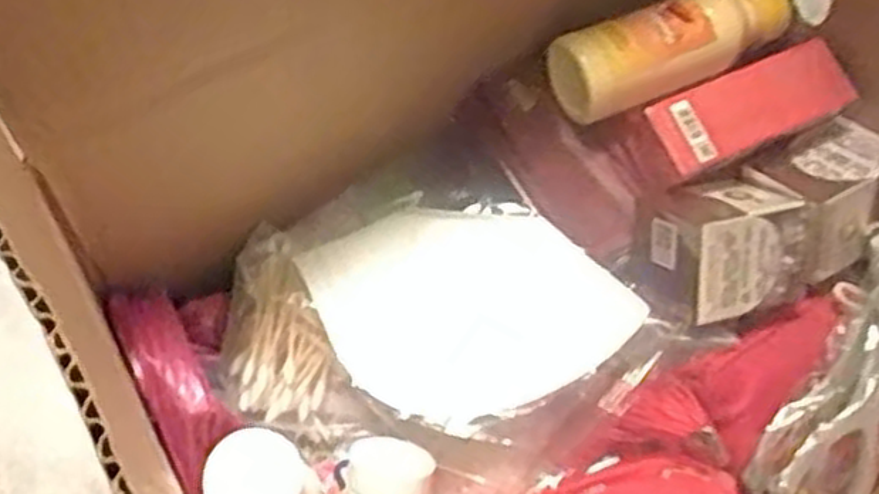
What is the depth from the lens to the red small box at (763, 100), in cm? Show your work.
Opposite edges: (660, 146), (843, 68)
Actual span across the line of sight ≈ 8.7 cm
Apparent span = √((843 − 660)² + (146 − 68)²) = 199 px
Focal length ≈ 1000 px
Distance = focal length × actual span / apparent span = 1000 × 8.7 / 199 = 43.7 cm
